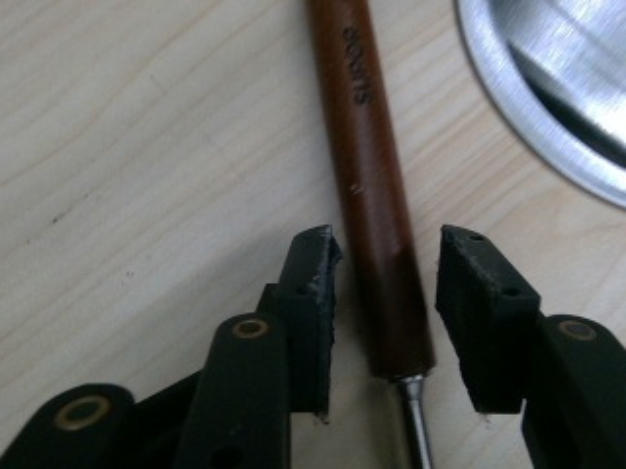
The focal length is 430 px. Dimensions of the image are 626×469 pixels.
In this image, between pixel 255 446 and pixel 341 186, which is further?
pixel 341 186

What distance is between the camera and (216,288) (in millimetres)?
121

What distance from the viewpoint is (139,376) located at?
11.9cm

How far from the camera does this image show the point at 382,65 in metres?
0.126

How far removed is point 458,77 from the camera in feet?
0.409

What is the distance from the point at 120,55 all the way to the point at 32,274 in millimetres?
68

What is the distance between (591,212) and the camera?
0.388ft

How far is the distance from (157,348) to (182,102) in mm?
71

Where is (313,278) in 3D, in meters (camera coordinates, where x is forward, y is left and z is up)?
(0.076, 0.000, -0.008)

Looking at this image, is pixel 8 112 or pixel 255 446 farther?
pixel 8 112

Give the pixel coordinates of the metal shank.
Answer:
(413,419)

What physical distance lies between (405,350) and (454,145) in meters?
0.061

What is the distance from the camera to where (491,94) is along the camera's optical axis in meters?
0.122

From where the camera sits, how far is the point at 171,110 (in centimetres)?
12.8

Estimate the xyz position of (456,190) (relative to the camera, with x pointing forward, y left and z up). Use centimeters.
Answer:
(12.1, -4.2, 1.3)

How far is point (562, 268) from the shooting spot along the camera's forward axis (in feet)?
0.383
